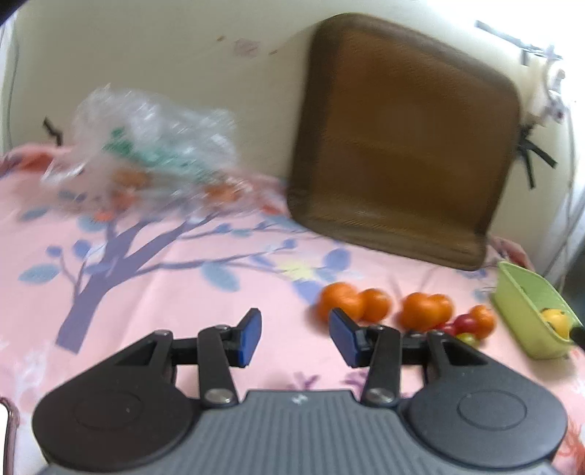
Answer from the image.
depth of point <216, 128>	32 centimetres
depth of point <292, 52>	29 centimetres
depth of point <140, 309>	17 centimetres
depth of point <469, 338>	21 centimetres
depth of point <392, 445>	4 centimetres
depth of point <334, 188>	39 centimetres
